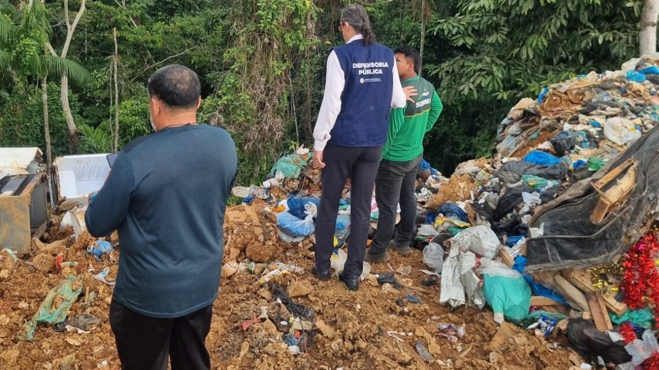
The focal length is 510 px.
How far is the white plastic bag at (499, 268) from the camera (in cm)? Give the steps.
Endpoints: (476, 268), (522, 276)
Actual size ≈ 34.6 cm
Size in pixels = √((522 − 476)² + (276 − 268)²) = 47 px
Depth = focal length × actual size ÷ size in pixels = 510 × 34.6 ÷ 47 = 375.4 cm
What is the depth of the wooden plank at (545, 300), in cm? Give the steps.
Endpoints: (530, 303), (559, 304)
Actual size ≈ 20.5 cm
Size in pixels = √((559 − 530)² + (304 − 303)²) = 29 px
Depth = focal length × actual size ÷ size in pixels = 510 × 20.5 ÷ 29 = 360.5 cm
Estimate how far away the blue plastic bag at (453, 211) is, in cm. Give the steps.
Endpoints: (437, 211), (469, 221)
Actual size ≈ 35.0 cm
Size in pixels = √((469 − 437)² + (221 − 211)²) = 34 px
Depth = focal length × actual size ÷ size in pixels = 510 × 35.0 ÷ 34 = 525.0 cm
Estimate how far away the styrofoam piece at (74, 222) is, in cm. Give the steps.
Endpoints: (75, 206), (75, 237)
Actual size ≈ 33.3 cm
Size in pixels = 237 − 206 = 31 px
Depth = focal length × actual size ÷ size in pixels = 510 × 33.3 ÷ 31 = 547.8 cm
